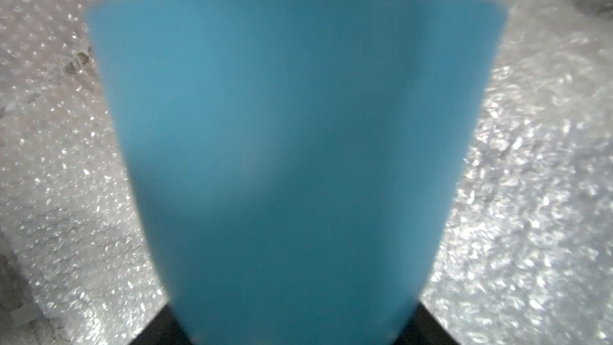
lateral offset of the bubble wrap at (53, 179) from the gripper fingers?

Around 18.5 centimeters left.

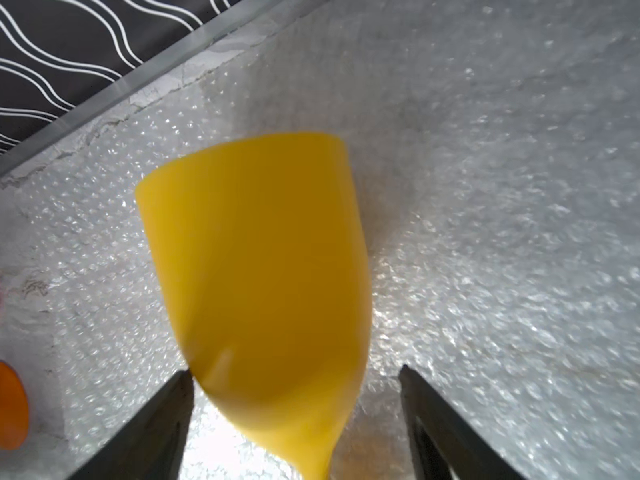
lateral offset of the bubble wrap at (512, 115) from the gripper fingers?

Around 9.1 centimeters right.

